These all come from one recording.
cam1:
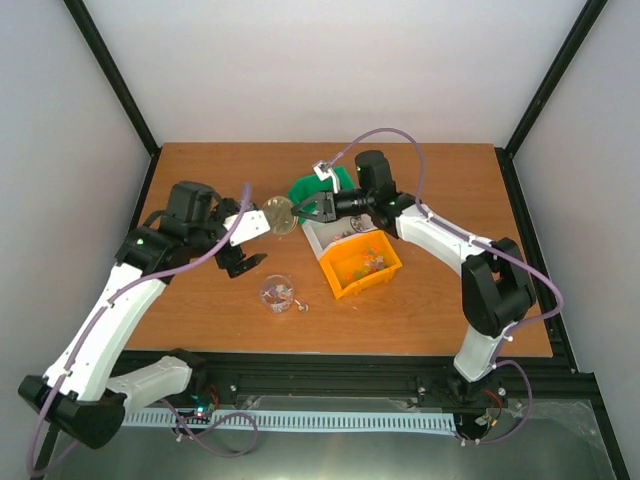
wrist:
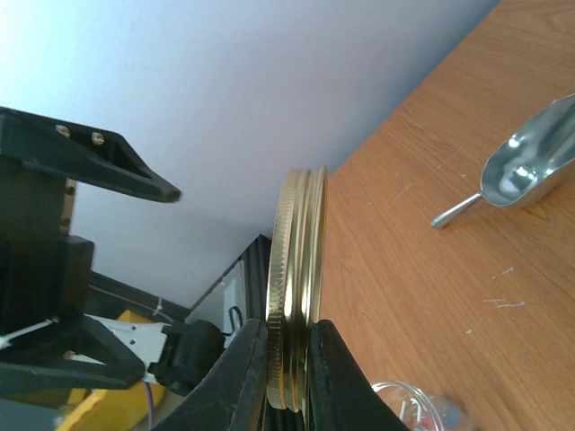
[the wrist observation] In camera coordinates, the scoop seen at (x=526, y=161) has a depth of 312 mm.
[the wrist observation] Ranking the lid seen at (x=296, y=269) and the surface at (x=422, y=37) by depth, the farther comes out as the surface at (x=422, y=37).
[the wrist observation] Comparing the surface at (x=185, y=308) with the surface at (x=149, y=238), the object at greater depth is the surface at (x=185, y=308).
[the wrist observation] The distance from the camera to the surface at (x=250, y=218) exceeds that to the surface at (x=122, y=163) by 525 mm.
